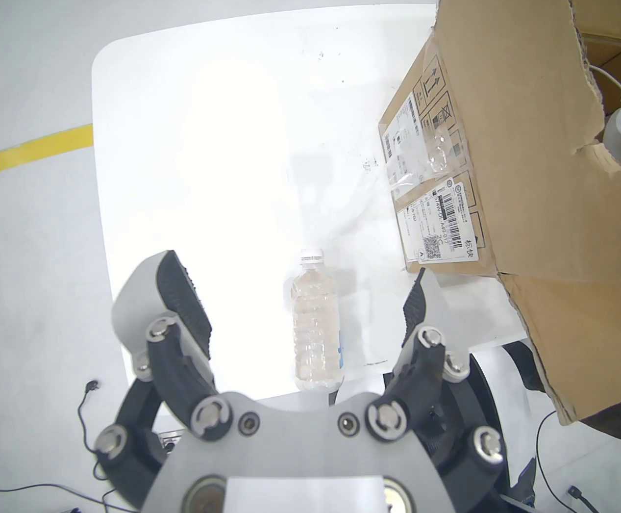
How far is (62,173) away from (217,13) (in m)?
0.995

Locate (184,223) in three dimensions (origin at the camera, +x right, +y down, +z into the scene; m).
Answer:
(-0.184, -0.049, 0.332)

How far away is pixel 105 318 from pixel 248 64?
41.82 inches

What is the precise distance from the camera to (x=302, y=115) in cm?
35.5

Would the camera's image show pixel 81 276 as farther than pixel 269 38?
Yes

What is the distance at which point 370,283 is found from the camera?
0.355m

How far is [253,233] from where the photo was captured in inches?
13.43

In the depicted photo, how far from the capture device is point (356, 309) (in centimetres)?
35.1

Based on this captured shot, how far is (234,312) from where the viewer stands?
33.4cm

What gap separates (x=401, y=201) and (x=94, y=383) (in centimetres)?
127.7

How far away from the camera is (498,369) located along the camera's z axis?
69.9 centimetres

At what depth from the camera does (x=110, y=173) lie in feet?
1.061

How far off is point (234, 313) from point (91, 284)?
3.145ft

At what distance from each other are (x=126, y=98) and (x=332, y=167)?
1.101 feet

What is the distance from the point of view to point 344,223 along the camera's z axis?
1.165 feet

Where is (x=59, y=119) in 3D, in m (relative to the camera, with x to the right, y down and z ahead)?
(-1.100, -0.601, 0.888)

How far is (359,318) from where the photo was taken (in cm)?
35.1

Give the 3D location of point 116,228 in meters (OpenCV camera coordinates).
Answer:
(-0.285, -0.042, 0.321)

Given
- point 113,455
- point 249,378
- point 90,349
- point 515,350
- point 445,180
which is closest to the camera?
point 113,455

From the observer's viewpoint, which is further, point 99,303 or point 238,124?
point 99,303

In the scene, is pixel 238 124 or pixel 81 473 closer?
pixel 238 124

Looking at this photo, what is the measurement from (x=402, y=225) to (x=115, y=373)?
46.61 inches

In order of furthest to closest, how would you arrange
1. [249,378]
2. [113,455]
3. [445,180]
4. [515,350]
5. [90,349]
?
[90,349]
[515,350]
[249,378]
[445,180]
[113,455]
